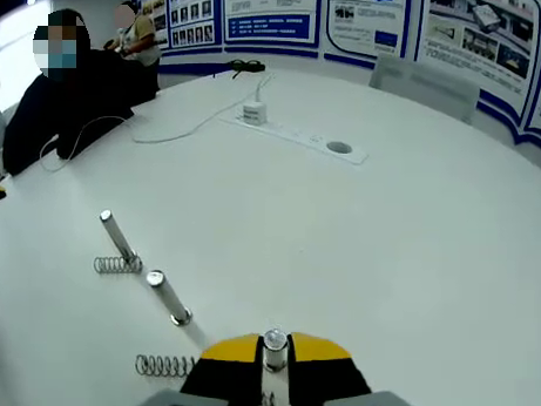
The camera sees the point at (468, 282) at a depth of 184 millimeters.
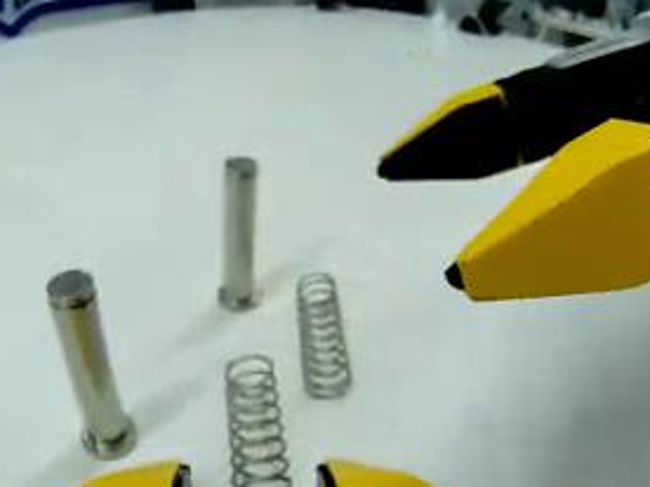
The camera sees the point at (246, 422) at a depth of 141 millimeters.
